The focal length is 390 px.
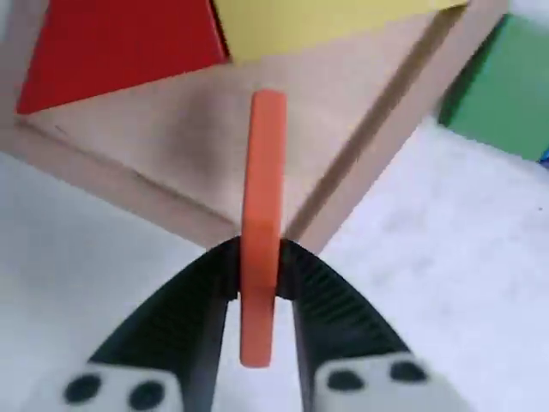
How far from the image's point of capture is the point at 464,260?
0.539ft

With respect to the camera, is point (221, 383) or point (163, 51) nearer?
point (163, 51)

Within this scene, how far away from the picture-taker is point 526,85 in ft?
0.44

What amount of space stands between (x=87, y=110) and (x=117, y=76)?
0.057ft

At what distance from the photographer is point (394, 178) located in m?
0.15

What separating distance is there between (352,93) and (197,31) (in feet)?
0.18

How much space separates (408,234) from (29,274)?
6.43 inches

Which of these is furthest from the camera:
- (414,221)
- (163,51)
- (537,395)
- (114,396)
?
(537,395)

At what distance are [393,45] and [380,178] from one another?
48 millimetres

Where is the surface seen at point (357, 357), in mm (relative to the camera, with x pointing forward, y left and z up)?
(83, -19, -33)

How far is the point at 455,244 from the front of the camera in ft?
0.53

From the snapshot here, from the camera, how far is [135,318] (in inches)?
3.76

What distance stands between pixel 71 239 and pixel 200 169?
0.06 metres

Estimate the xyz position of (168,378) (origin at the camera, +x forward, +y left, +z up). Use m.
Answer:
(0.078, 0.020, -0.036)

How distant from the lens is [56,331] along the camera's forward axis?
0.18m

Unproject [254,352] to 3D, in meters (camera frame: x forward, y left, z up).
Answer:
(0.124, 0.005, -0.048)

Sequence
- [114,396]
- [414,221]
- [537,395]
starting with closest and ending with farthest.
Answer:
1. [114,396]
2. [414,221]
3. [537,395]

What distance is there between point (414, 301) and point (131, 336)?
12.9 centimetres

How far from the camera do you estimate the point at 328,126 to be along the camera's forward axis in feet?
0.47

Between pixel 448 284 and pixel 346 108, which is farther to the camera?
pixel 448 284

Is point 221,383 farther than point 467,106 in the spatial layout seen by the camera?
Yes

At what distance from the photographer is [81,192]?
0.15 meters

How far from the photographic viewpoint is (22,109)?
138mm
